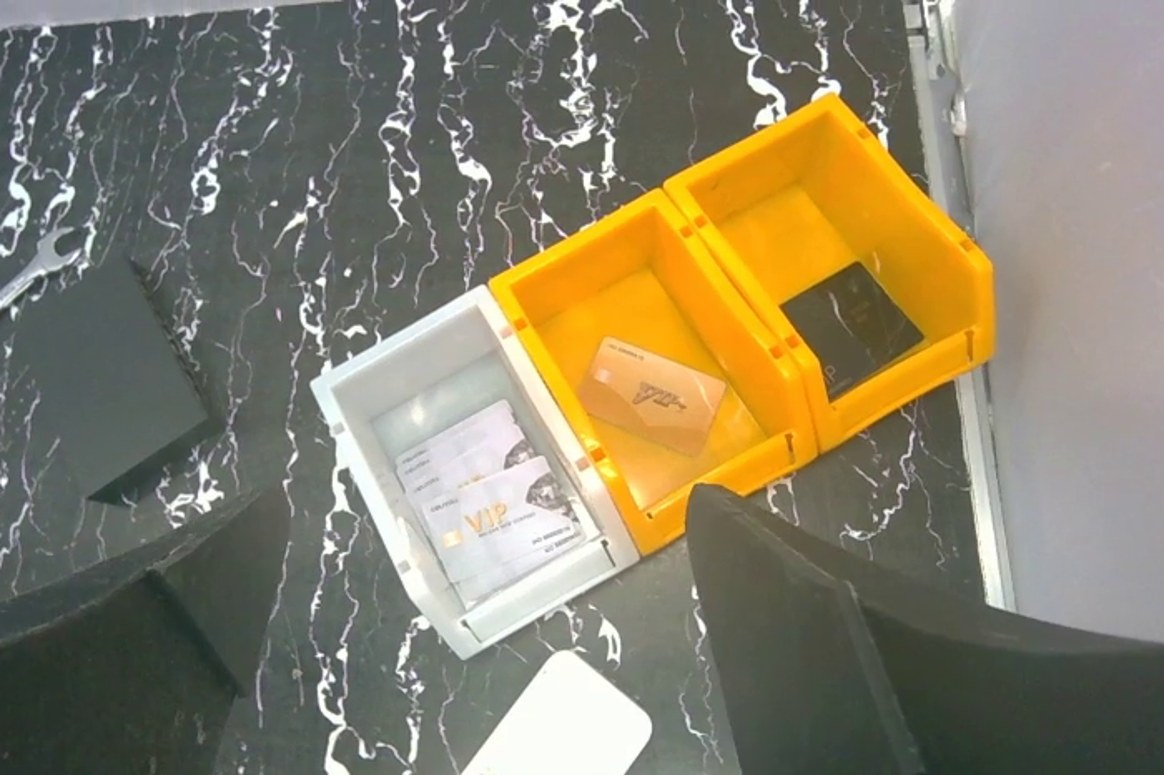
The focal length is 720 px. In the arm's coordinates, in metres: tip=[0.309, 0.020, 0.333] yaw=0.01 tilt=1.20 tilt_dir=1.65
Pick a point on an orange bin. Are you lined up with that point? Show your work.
Orange bin: at (803, 203)
Spot straight below the gripper: (556, 589)
Gap right in the image: about 0.177 m
Gap up in the image: about 0.254 m
Image right, in the arm's axes = (cos(yaw), sin(yaw)) = (cos(0.01), sin(0.01)) = (1.000, 0.010)
Image up, in the arm's axes = (-sin(yaw), cos(yaw)) = (-0.010, 1.000)
Move = gap right * image right + gap up * image up = 0.177 * (1.000, 0.010) + 0.254 * (-0.010, 1.000) = (0.174, 0.256) m
New position = tip + move = (0.309, 0.020) + (0.174, 0.256) = (0.483, 0.276) m
Distance to move = sqrt(0.174^2 + 0.256^2) = 0.310 m
Lined up (within 0.02 m)? 0.310 >= 0.02, so no
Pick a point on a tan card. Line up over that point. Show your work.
Tan card: at (647, 394)
Spot straight below the gripper: (556, 589)
Gap right in the image: about 0.061 m
Gap up in the image: about 0.124 m
Image right, in the arm's axes = (cos(yaw), sin(yaw)) = (cos(0.01), sin(0.01)) = (1.000, 0.010)
Image up, in the arm's axes = (-sin(yaw), cos(yaw)) = (-0.010, 1.000)
Move = gap right * image right + gap up * image up = 0.061 * (1.000, 0.010) + 0.124 * (-0.010, 1.000) = (0.060, 0.125) m
New position = tip + move = (0.309, 0.020) + (0.060, 0.125) = (0.369, 0.145) m
Distance to move = sqrt(0.060^2 + 0.125^2) = 0.139 m
Lined up already (within 0.02 m)? 0.139 >= 0.02, so no
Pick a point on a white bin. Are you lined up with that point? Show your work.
White bin: at (451, 365)
Spot straight below the gripper: (556, 589)
Gap right in the image: about -0.066 m
Gap up in the image: about 0.146 m
Image right, in the arm's axes = (cos(yaw), sin(yaw)) = (cos(0.01), sin(0.01)) = (1.000, 0.010)
Image up, in the arm's axes = (-sin(yaw), cos(yaw)) = (-0.010, 1.000)
Move = gap right * image right + gap up * image up = -0.066 * (1.000, 0.010) + 0.146 * (-0.010, 1.000) = (-0.067, 0.145) m
New position = tip + move = (0.309, 0.020) + (-0.067, 0.145) = (0.242, 0.165) m
Distance to move = sqrt((-0.067)^2 + 0.145^2) = 0.160 m
Lined up (within 0.02 m)? 0.160 >= 0.02, so no
